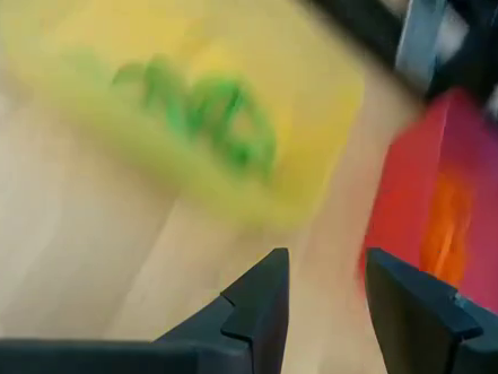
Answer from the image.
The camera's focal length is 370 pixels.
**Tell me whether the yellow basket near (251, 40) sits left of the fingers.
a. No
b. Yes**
b

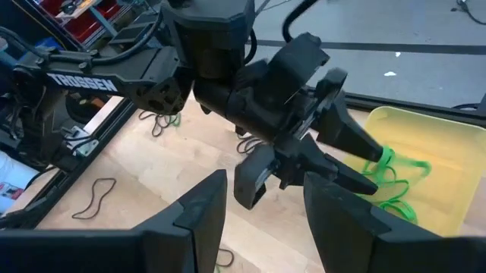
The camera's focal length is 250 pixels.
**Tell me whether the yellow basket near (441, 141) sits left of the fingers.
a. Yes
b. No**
b

